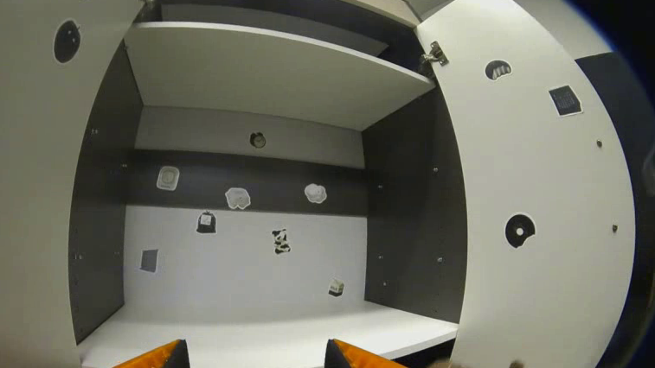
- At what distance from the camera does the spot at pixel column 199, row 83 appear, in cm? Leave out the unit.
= 40.5
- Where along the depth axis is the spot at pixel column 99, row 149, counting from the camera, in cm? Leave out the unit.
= 24.2
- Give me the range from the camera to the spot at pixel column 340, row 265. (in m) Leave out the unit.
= 0.532
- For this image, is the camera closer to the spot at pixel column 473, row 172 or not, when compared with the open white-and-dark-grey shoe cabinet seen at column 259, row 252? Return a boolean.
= True
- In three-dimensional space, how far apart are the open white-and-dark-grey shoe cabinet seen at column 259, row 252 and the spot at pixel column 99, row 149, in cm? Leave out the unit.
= 32.9
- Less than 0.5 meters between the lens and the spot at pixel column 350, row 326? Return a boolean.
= True
